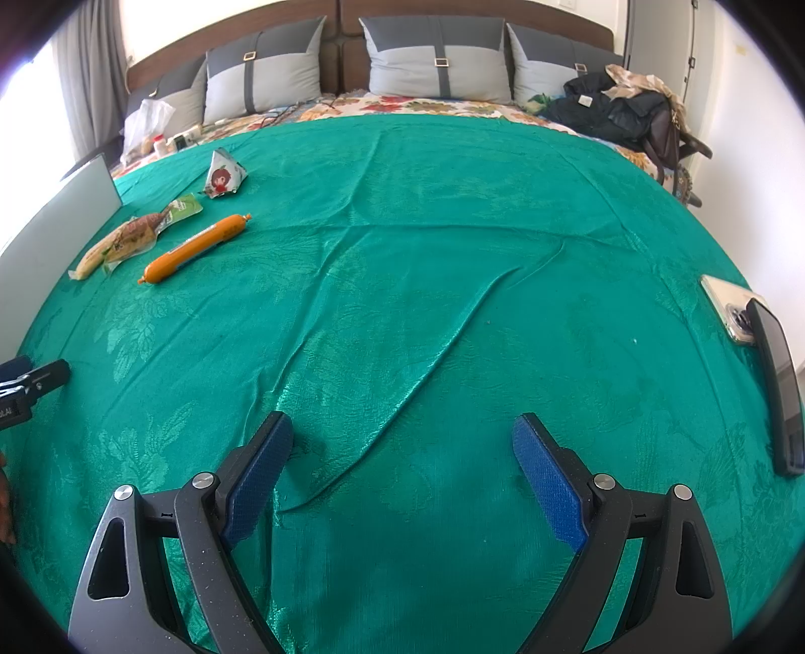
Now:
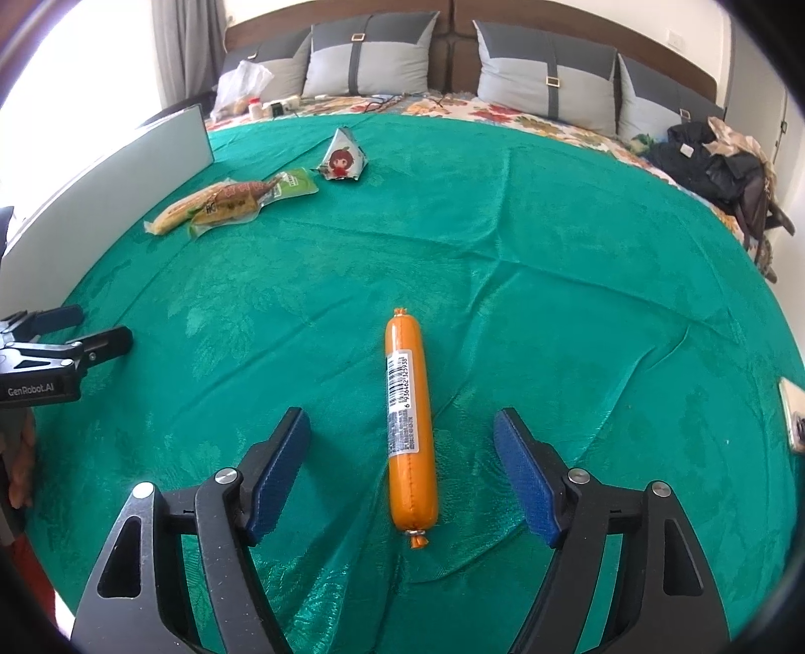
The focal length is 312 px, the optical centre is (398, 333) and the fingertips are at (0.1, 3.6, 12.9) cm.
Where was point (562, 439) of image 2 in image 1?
[411, 361]
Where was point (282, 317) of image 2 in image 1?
[174, 316]
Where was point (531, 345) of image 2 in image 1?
[376, 288]
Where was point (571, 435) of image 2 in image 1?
[421, 356]
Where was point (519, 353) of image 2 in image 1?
[364, 297]
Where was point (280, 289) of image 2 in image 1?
[173, 295]
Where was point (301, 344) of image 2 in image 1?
[188, 333]
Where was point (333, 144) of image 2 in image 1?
[212, 165]
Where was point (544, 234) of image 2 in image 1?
[401, 195]
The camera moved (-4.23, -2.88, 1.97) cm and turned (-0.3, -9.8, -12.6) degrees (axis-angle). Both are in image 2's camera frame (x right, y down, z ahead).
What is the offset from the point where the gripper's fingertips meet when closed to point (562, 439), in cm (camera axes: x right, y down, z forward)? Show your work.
Same point in image 1: (411, 361)
Lens distortion: too large to triangulate
Depth ≈ 11.0 cm
Right of the camera ≈ 6.8 cm
Down from the camera ≈ 4.4 cm
Offset = (right, down, depth) − fingertips = (6.8, 4.4, 11.0) − (0.1, 3.6, 12.9) = (6.7, 0.8, -1.9) cm
Would the fingertips close on that exact spot? no
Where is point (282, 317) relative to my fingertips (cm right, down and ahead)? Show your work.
Same point in image 1: (174, 316)
Lens distortion: too large to triangulate
Depth ≈ 15.4 cm
Right of the camera ≈ -6.0 cm
Down from the camera ≈ -0.8 cm
Offset = (right, down, depth) − fingertips = (-6.0, -0.8, 15.4) − (0.1, 3.6, 12.9) = (-6.1, -4.4, 2.5) cm
Would the fingertips close on that exact spot? no
